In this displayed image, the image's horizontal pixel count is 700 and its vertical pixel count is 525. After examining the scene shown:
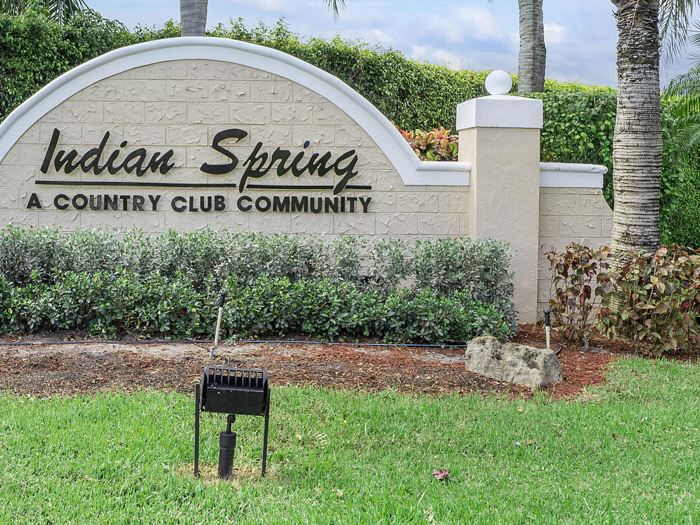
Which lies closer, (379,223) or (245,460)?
(245,460)

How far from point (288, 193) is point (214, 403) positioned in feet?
15.6

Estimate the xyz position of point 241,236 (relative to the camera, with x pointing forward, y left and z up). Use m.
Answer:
(7.97, 1.05, 0.25)

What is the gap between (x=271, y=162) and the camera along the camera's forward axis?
8.37 metres

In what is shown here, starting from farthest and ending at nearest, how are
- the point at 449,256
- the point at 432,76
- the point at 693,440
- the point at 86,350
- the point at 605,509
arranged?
the point at 432,76, the point at 449,256, the point at 86,350, the point at 693,440, the point at 605,509

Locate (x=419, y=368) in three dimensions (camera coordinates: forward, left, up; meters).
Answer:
(6.72, -0.50, -0.79)

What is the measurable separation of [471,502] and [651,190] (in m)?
5.28

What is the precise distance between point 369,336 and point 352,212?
146 centimetres

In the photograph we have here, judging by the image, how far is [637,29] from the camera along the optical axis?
8474 mm

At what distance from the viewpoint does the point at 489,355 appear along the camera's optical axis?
6.62 metres

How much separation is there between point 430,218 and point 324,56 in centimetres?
426

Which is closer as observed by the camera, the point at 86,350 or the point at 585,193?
the point at 86,350

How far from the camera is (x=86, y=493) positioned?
156 inches

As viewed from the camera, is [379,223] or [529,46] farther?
[529,46]

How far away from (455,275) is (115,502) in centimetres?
482

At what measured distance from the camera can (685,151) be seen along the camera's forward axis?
1638 cm

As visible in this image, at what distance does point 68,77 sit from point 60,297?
2.30 m

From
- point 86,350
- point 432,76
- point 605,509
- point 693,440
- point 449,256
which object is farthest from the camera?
point 432,76

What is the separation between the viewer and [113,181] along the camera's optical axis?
8.11 metres

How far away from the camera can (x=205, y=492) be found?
4080 mm

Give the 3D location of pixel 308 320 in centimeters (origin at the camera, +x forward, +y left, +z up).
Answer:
(753, 39, -51)

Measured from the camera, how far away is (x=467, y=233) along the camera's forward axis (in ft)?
29.0

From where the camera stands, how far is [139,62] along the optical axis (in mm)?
8011
